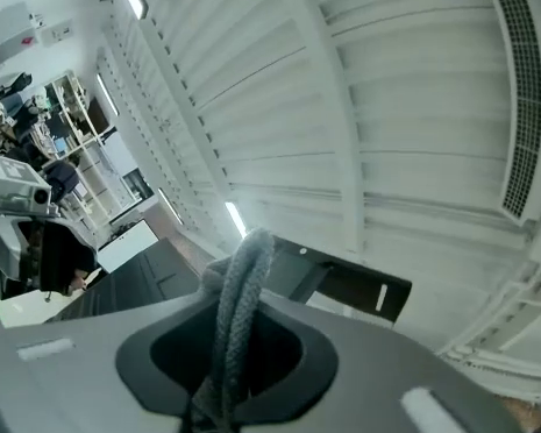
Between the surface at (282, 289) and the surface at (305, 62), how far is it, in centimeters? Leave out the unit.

132.1

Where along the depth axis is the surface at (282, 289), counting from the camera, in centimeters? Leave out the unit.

19.1

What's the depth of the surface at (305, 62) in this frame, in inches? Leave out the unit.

36.4

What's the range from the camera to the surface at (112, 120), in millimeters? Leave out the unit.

2973

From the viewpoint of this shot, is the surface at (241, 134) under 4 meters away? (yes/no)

Yes

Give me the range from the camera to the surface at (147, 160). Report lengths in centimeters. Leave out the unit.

389.6

